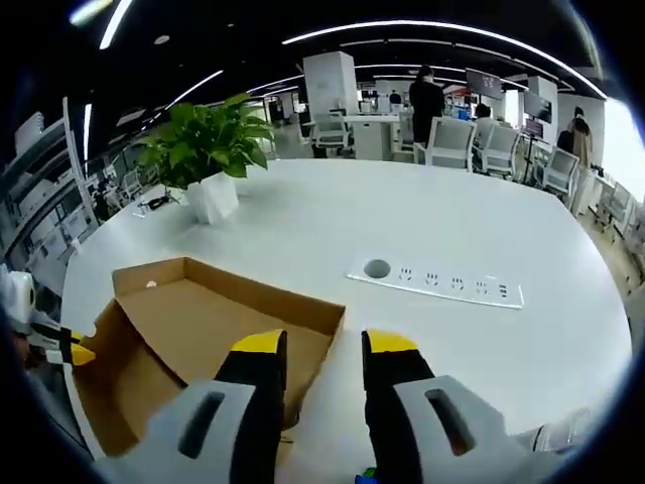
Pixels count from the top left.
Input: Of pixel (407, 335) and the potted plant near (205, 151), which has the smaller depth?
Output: Pixel (407, 335)
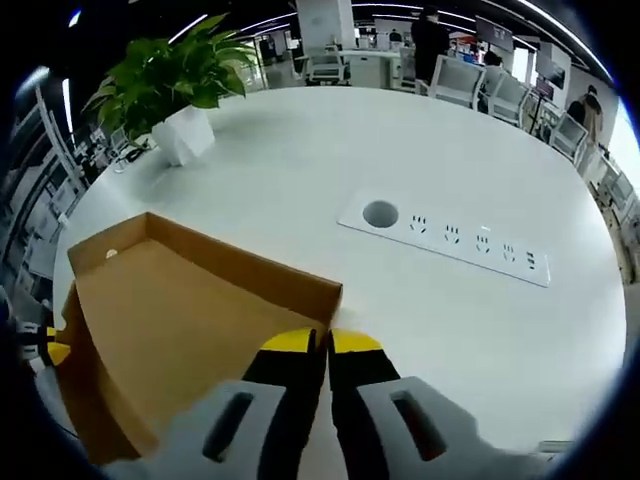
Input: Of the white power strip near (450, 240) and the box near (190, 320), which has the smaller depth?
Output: The box
